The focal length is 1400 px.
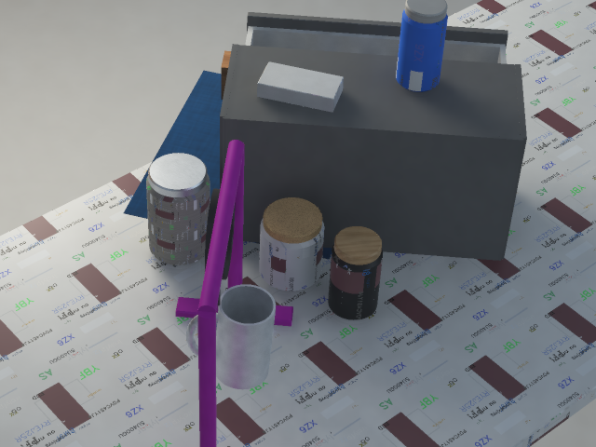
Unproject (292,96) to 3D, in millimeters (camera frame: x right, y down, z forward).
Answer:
(-7, -173, 1911)

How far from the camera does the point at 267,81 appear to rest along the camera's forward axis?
1917 mm

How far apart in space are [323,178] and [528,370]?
1.258ft

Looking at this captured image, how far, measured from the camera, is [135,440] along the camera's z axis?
1771mm

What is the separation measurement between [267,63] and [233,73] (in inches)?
2.11

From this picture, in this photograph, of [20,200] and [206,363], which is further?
[20,200]

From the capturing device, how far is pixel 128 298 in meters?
1.953

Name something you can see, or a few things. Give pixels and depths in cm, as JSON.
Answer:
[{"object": "jar", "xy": [421, 44], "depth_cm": 189.0}]

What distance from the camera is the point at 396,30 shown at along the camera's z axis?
2.090 meters

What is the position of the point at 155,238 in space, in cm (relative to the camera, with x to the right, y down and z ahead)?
(-20.1, 2.2, 197.9)

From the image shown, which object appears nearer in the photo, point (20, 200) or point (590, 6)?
point (590, 6)

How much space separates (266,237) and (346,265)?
12.8 centimetres

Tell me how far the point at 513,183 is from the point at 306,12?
2.107 meters

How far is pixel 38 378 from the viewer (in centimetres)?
184.0

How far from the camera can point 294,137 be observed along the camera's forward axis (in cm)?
190.7

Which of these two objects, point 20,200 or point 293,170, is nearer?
point 293,170

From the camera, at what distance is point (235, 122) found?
1896 mm

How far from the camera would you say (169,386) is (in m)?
1.838
